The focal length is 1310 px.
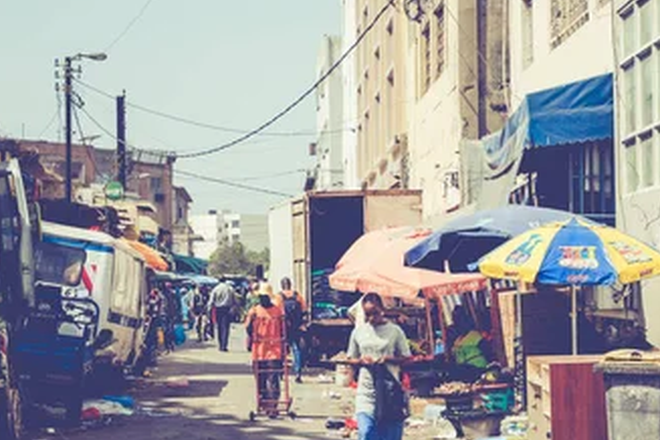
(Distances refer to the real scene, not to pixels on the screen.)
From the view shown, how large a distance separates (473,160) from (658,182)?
676cm

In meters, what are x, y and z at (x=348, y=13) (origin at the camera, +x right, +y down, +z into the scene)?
(0.82, -9.26, 58.88)

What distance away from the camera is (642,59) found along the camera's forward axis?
15.2 m

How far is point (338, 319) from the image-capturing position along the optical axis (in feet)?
88.6

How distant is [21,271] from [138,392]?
9.64m

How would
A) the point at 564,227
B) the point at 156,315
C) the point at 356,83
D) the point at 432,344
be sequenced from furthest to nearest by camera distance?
1. the point at 356,83
2. the point at 156,315
3. the point at 432,344
4. the point at 564,227

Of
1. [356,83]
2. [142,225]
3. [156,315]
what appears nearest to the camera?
[156,315]

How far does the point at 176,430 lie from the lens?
16.5m

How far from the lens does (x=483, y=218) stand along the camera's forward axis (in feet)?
49.5

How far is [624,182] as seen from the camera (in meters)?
16.0

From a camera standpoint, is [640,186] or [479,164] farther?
[479,164]

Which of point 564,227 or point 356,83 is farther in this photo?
point 356,83

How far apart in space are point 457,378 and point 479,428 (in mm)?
4200

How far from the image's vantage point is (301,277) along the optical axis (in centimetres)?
2884

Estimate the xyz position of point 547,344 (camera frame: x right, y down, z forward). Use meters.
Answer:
(2.61, 1.49, 15.59)

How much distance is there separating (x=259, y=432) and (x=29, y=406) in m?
3.11

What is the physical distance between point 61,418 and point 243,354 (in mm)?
17239

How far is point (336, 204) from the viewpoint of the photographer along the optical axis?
28.2 meters

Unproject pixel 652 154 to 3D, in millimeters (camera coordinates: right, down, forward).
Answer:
(3742, -762, 14989)

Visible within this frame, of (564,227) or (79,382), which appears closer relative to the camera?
(564,227)

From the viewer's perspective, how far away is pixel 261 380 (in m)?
18.3

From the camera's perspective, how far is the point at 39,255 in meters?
19.9

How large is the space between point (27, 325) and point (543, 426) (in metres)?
8.75
